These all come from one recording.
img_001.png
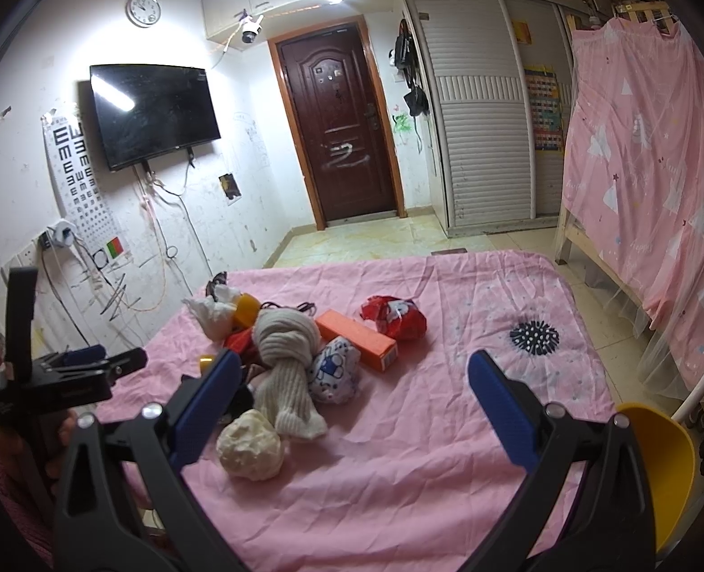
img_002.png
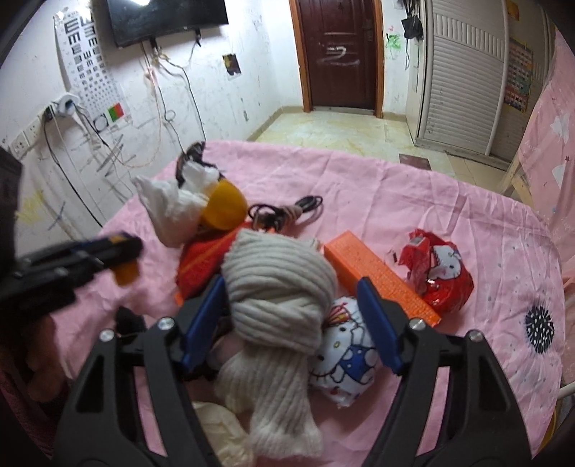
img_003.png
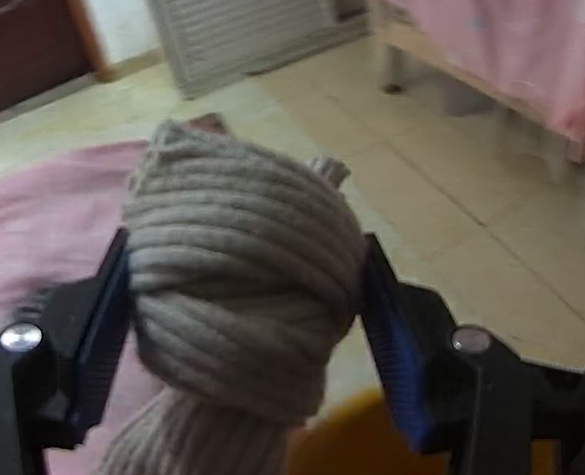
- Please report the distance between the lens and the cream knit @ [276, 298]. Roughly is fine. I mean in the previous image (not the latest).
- Maybe 88 millimeters.
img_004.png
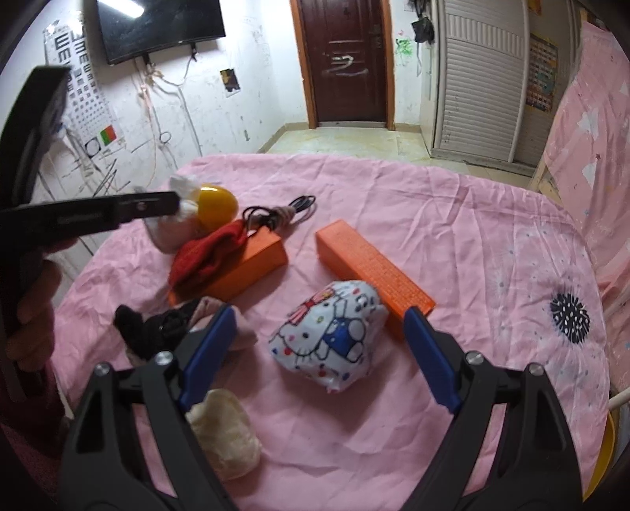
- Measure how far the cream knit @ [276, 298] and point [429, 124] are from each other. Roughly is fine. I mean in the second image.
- 2000 millimeters
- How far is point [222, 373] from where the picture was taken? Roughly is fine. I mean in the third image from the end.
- Estimated at 93 millimeters.
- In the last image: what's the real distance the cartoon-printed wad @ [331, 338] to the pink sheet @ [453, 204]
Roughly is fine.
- Roughly 175 millimeters in a straight line.
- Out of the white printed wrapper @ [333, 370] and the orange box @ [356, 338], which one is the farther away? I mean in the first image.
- The orange box is the more distant one.
